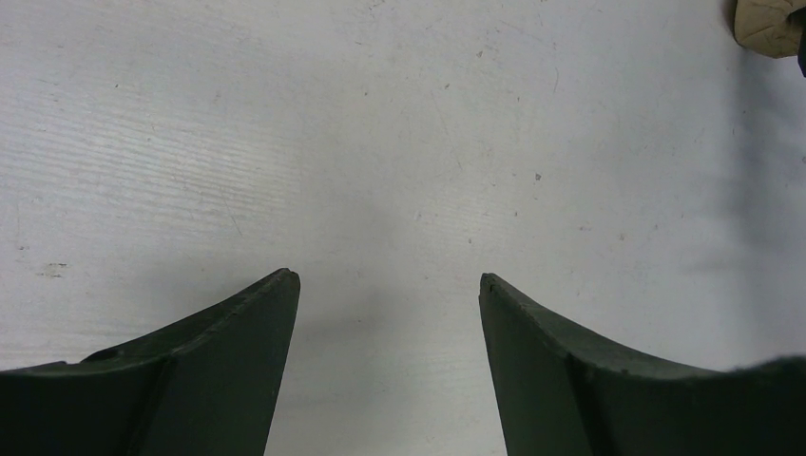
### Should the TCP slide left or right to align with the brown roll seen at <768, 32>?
right

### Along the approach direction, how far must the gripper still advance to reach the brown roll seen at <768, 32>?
29.0 cm

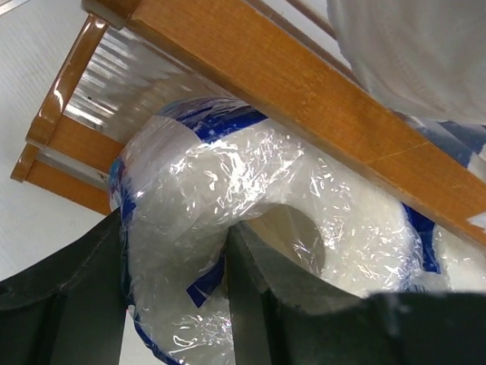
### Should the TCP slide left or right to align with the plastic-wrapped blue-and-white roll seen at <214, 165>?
right

